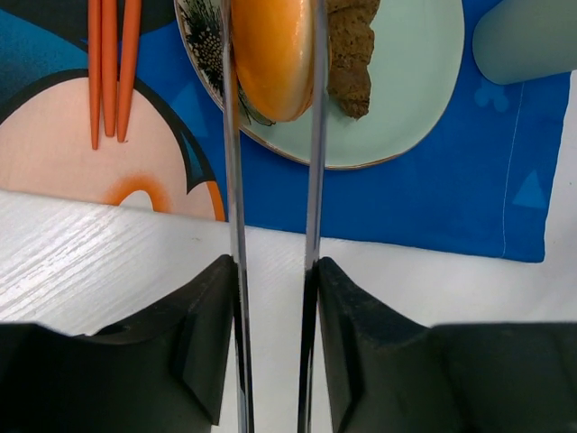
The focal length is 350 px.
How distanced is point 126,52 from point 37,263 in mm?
131

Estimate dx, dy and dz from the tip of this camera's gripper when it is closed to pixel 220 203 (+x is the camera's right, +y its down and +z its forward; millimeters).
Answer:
(-39, -28, 74)

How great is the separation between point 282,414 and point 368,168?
0.188 metres

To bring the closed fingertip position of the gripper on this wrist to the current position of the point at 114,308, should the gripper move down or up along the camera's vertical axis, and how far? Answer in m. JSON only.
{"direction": "down", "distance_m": 0.037}

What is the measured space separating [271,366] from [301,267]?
7.3 cm

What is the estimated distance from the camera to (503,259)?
30.7 cm

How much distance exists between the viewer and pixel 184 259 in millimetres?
224

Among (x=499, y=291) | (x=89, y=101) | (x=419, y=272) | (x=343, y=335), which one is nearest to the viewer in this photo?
(x=343, y=335)

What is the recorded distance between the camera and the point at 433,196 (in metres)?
0.274

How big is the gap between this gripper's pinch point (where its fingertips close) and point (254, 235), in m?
0.090

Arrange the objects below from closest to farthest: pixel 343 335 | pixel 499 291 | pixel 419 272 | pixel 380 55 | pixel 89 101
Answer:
pixel 343 335 → pixel 89 101 → pixel 380 55 → pixel 419 272 → pixel 499 291

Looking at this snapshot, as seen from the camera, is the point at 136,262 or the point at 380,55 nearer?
the point at 136,262

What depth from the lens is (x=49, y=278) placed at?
202mm

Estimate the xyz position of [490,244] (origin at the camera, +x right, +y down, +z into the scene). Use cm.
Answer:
(16.7, 1.9, 29.2)

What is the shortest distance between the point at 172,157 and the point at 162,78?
0.047 metres

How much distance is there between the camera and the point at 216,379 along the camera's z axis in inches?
4.07

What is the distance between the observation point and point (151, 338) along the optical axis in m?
0.062

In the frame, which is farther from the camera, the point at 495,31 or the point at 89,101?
the point at 495,31

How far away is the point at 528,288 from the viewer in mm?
319

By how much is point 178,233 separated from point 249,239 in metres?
0.045

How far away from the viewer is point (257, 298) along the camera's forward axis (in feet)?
0.791

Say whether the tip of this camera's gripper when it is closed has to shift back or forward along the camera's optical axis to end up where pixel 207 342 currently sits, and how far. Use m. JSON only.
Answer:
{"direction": "back", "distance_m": 0.056}

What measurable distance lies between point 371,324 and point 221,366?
5.8cm

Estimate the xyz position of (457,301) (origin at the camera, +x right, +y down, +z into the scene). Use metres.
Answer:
(0.140, 0.067, 0.295)

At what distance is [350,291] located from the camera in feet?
0.327

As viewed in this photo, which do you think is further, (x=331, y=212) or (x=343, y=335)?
(x=331, y=212)

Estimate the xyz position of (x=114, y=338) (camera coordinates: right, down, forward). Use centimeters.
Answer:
(-3.2, 2.1, 6.3)
